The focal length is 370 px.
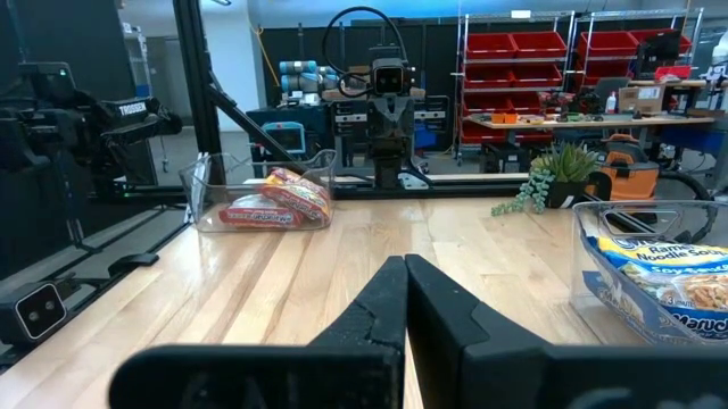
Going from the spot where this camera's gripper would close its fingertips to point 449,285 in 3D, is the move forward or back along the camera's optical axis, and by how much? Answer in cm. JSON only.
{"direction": "back", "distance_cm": 2.8}

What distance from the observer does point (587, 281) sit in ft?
1.315

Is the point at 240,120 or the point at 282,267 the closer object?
the point at 282,267

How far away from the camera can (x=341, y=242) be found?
56.3 cm

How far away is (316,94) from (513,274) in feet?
8.224

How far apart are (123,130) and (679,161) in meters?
4.234

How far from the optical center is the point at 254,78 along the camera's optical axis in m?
4.805

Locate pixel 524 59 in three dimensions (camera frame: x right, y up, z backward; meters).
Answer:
(1.613, 1.490, -3.684)

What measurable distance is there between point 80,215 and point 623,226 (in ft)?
10.564

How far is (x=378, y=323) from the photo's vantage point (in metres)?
0.065

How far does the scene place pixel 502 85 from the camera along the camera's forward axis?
3659 mm

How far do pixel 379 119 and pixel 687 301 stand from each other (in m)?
0.415

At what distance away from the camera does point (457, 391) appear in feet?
0.198

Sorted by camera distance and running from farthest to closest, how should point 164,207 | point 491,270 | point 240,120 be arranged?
point 164,207 > point 240,120 > point 491,270

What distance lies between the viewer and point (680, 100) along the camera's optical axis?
9.771 feet

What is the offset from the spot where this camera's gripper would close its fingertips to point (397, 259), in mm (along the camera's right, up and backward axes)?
(-2, 4, 9)

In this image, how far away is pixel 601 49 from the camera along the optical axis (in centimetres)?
358.7

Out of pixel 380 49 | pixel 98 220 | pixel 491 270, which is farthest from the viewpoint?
pixel 98 220

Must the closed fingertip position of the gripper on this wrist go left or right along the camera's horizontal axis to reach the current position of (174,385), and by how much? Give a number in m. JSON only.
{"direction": "left", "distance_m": 0.029}

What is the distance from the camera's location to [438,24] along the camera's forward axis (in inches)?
162.28

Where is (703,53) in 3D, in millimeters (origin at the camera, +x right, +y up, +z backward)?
(3218, 1459, -3465)

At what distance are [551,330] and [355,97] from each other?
41.7cm

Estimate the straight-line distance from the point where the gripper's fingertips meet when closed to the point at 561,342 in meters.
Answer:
0.310

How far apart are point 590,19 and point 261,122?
3457 mm

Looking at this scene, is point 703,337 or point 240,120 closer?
point 703,337

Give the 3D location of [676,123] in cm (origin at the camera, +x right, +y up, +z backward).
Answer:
(239.6, 64.7, -279.8)

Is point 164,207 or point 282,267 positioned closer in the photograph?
point 282,267
